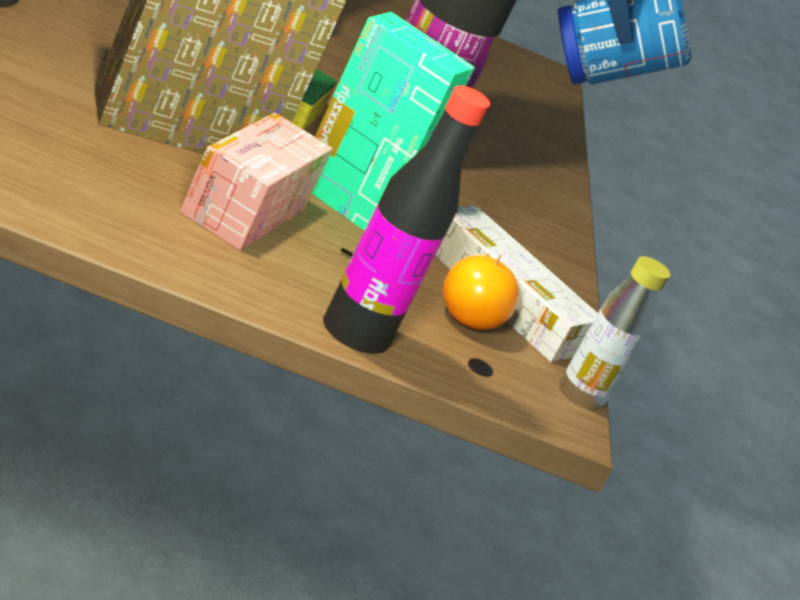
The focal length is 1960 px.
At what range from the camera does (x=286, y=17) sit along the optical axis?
1708 millimetres

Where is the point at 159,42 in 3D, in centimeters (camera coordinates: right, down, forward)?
(-20.8, -22.3, 169.9)

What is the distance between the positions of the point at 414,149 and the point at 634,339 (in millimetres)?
262

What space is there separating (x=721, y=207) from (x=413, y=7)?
7.202 feet

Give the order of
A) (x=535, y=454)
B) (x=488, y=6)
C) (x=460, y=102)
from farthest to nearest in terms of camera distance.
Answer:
(x=488, y=6) → (x=535, y=454) → (x=460, y=102)

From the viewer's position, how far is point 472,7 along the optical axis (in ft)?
6.02

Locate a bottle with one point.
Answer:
(614, 336)

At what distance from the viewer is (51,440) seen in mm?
2429

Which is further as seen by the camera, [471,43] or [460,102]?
[471,43]

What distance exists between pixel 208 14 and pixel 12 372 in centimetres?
94.7

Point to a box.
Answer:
(539, 290)

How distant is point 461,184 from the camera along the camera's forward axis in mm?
1946

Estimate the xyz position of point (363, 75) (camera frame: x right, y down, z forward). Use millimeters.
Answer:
(-32, -199, 1736)

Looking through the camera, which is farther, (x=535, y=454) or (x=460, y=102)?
(x=535, y=454)

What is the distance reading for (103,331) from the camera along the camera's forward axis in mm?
2676

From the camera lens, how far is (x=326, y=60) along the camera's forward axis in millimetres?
2062

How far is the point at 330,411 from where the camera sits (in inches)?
108.09

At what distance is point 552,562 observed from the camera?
8.739 feet

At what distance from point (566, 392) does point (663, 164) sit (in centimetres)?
242.1
